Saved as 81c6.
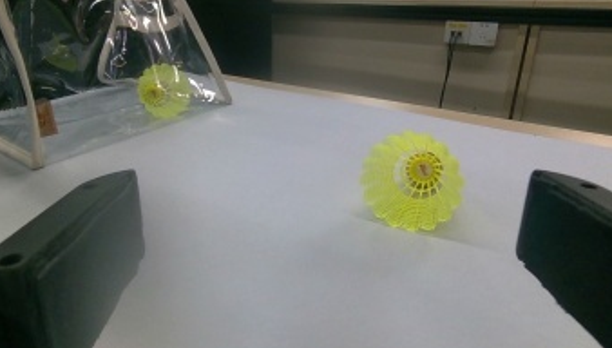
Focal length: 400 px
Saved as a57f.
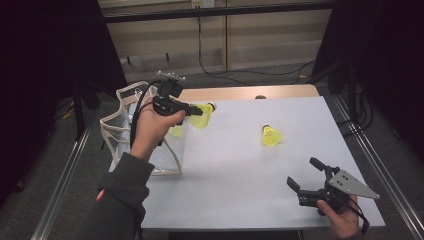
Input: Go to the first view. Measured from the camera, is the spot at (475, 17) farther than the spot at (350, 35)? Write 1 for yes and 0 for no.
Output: 0
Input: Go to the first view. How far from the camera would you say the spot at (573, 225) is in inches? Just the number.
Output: 3
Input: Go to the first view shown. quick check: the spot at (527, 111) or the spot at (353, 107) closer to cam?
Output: spot at (353, 107)
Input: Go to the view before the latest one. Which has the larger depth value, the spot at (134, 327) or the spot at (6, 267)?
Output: spot at (134, 327)
